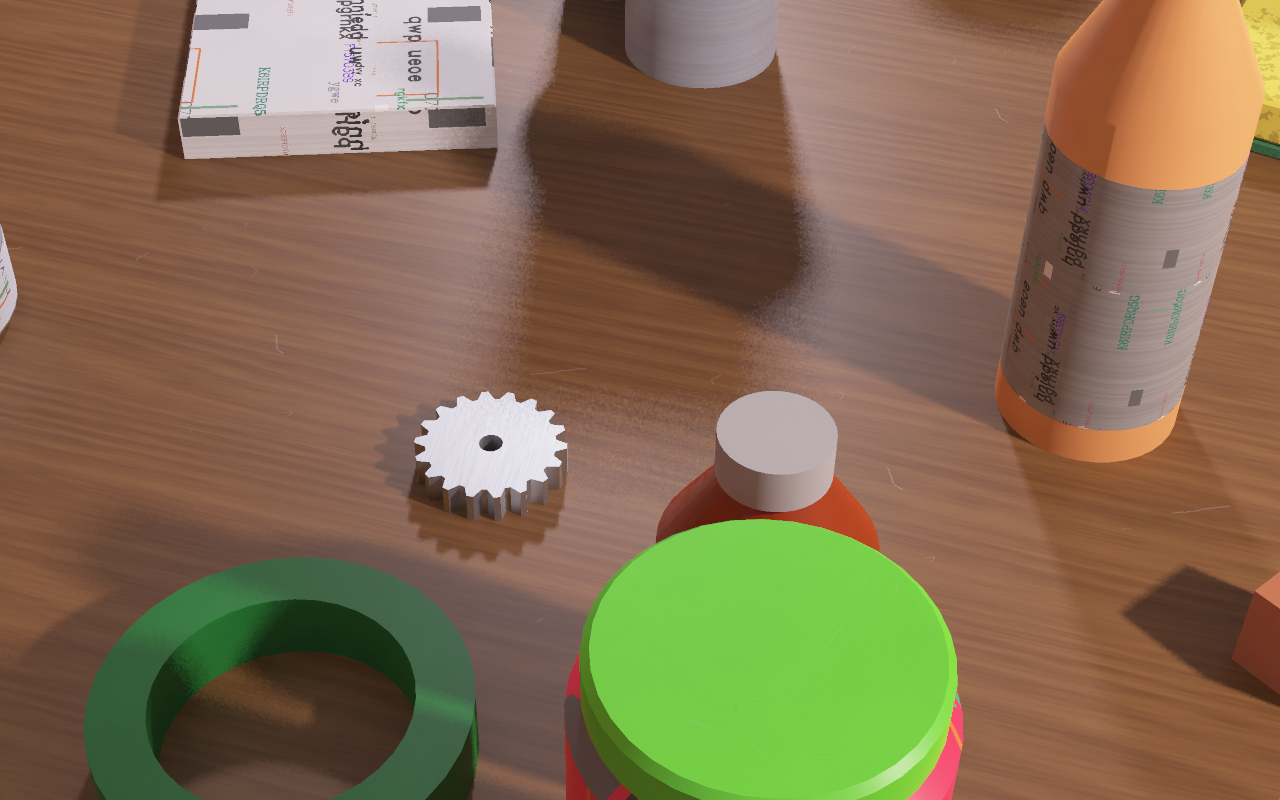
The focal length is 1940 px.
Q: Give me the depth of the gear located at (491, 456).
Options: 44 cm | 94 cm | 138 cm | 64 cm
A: 64 cm
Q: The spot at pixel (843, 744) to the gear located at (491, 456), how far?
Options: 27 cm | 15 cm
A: 27 cm
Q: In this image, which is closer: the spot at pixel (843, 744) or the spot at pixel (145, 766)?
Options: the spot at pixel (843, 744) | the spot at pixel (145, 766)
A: the spot at pixel (843, 744)
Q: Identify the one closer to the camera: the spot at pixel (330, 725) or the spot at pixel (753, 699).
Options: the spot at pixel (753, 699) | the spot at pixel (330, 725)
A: the spot at pixel (753, 699)
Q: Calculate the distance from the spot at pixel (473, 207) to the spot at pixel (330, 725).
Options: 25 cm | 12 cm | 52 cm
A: 25 cm
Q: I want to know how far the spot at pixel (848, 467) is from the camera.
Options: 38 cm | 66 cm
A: 66 cm
